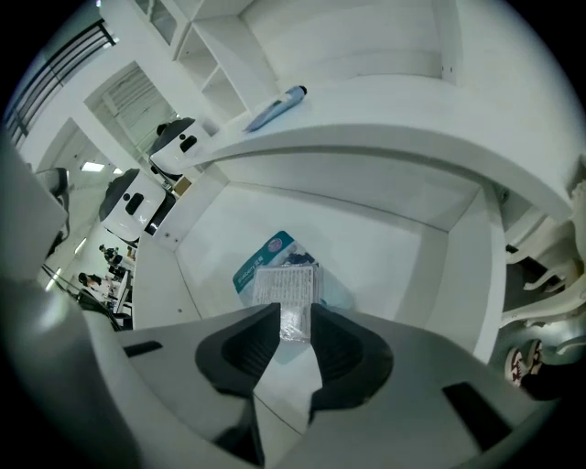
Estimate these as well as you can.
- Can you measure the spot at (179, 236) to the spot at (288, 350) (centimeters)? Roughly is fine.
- 42 cm
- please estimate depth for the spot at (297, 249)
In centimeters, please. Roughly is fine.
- 19 cm
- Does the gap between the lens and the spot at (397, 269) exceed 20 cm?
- nope
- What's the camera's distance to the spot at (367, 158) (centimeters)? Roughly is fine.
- 12 cm
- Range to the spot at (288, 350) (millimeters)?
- 130 mm
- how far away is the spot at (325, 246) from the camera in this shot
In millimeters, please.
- 177 mm
